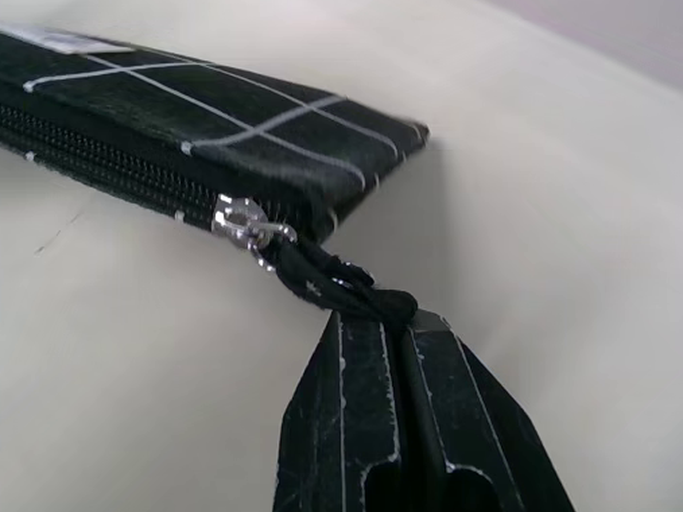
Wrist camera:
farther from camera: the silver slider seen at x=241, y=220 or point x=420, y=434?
silver slider seen at x=241, y=220
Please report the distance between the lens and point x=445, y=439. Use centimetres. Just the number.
6.1
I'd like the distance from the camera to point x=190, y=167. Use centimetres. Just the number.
9.9
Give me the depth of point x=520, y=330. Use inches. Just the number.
6.8
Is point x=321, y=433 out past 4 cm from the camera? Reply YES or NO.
YES.
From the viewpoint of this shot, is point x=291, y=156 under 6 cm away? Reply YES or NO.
NO.
